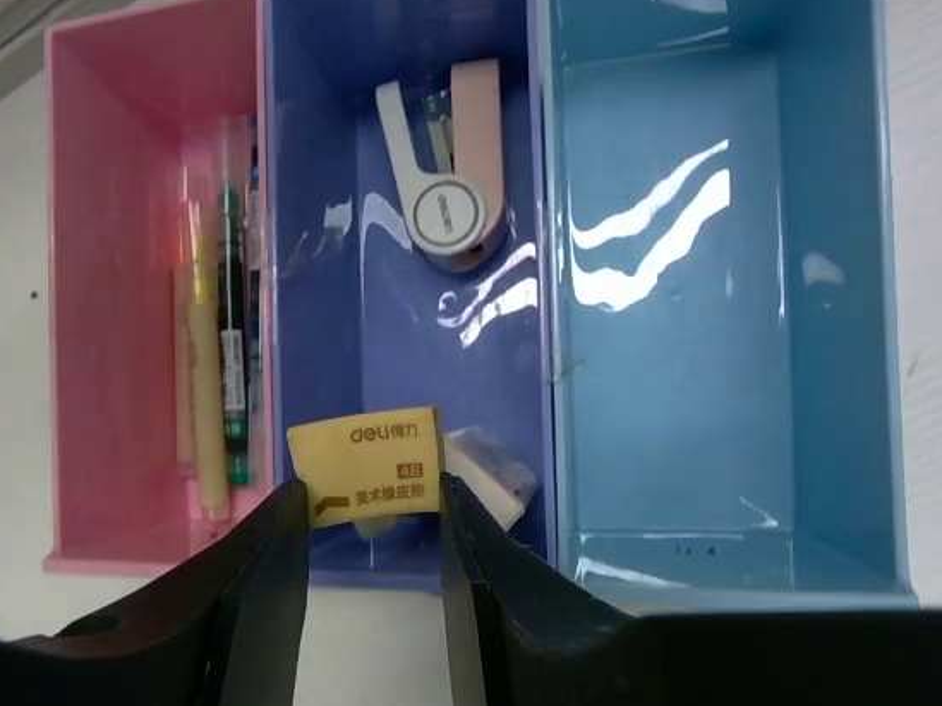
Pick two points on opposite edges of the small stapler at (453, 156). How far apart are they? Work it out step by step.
Real span ≈ 5.8 cm
Opposite edges: (439, 93), (478, 264)
Span in pixels = √((478 − 439)² + (264 − 93)²) = 175 px
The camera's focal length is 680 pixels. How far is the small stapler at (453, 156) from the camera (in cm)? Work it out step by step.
Distance = focal length × real span ÷ span in pixels = 680 × 5.8 ÷ 175 = 22.5 cm
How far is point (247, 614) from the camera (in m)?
0.084
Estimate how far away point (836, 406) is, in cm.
17.6
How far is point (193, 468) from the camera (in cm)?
25.8
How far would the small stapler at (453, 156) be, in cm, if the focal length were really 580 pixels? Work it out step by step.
Distance = focal length × real span ÷ span in pixels = 580 × 5.8 ÷ 175 = 19.2 cm
